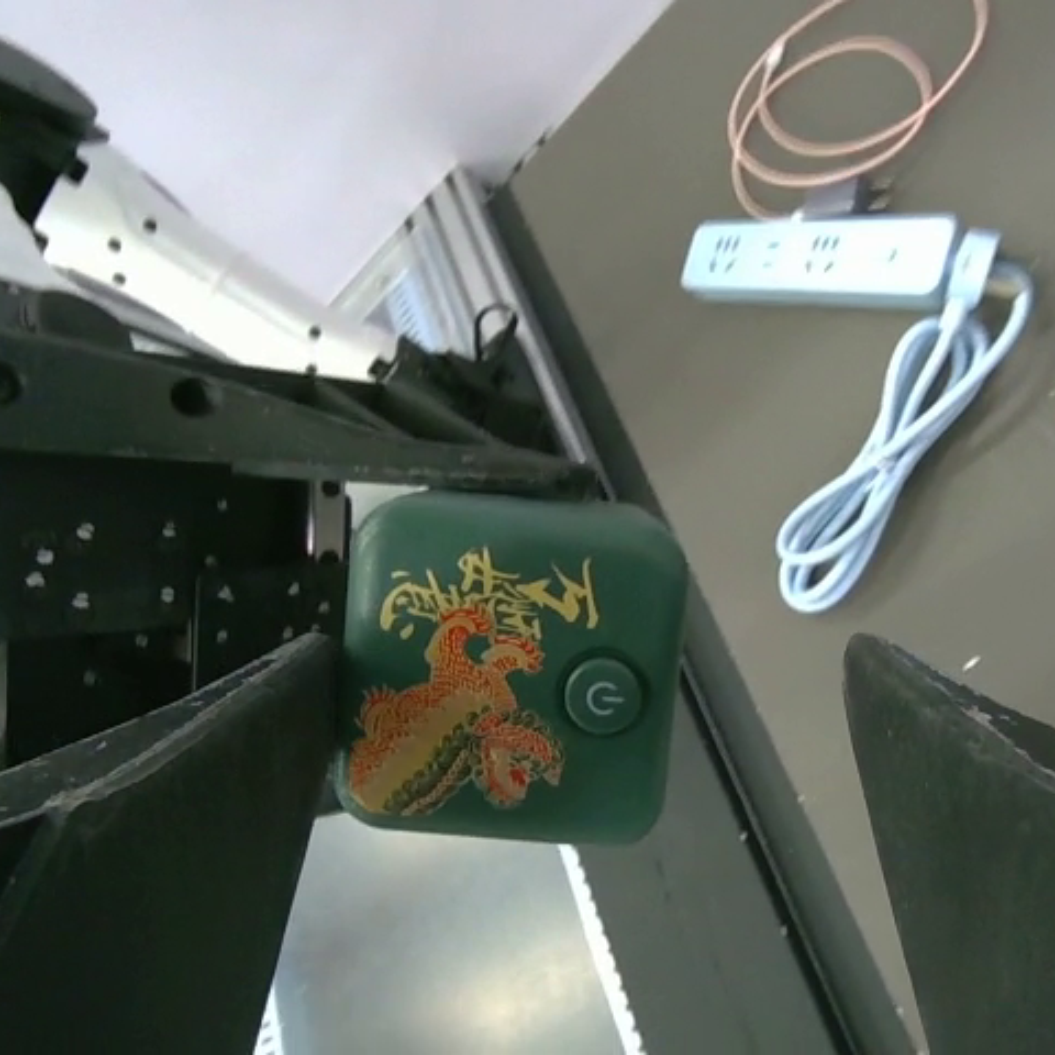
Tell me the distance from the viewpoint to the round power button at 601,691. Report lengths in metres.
About 0.141 m

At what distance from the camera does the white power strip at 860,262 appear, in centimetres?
About 48.5 cm

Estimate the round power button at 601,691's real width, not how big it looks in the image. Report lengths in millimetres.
About 12 mm

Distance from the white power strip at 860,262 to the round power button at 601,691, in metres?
About 0.413 m

